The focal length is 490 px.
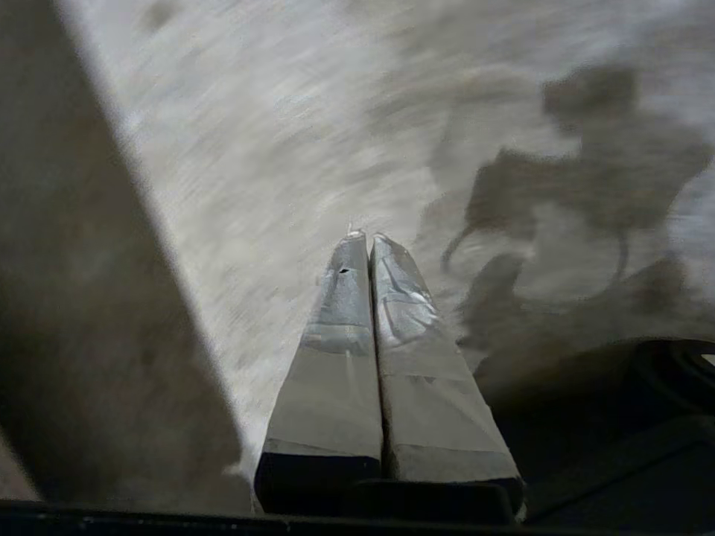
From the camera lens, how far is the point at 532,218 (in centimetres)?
44.1

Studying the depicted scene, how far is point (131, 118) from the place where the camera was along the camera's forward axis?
397 millimetres

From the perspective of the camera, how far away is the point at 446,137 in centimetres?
41.1

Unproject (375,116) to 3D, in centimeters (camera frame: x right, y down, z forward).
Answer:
(1.4, -12.6, 40.3)

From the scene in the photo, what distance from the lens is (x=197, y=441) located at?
1.761ft

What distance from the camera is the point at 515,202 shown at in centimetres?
43.5

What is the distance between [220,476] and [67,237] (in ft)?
1.061

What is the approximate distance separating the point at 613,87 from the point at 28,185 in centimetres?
50.9

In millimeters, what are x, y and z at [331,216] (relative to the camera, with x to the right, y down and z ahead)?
(-25, -47, 435)

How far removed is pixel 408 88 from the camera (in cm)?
39.6

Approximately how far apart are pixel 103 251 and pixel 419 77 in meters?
0.327

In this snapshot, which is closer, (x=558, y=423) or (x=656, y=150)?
(x=656, y=150)

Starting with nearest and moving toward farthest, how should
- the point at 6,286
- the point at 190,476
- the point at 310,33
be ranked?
1. the point at 310,33
2. the point at 6,286
3. the point at 190,476

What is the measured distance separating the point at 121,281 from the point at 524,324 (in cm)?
39.8

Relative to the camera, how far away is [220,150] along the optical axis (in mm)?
410

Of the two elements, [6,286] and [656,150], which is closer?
[656,150]

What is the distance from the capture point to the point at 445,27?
379 mm

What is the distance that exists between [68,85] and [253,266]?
218mm

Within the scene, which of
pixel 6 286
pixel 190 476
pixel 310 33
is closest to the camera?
pixel 310 33

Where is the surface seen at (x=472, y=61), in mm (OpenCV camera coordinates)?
(90, -163, 389)

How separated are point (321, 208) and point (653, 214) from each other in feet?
0.959

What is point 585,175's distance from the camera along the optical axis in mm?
427

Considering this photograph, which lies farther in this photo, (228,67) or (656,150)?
(656,150)
